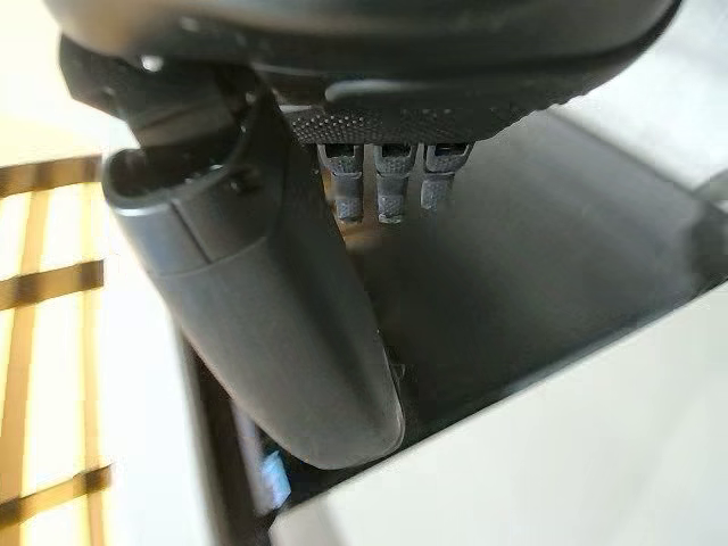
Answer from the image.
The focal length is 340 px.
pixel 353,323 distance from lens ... 7.2 centimeters
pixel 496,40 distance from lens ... 4.5 centimeters
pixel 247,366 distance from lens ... 6.6 centimeters
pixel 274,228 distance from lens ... 5.5 centimeters
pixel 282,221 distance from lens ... 5.6 centimeters
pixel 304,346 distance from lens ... 6.5 centimeters
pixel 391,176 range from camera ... 14.6 centimeters
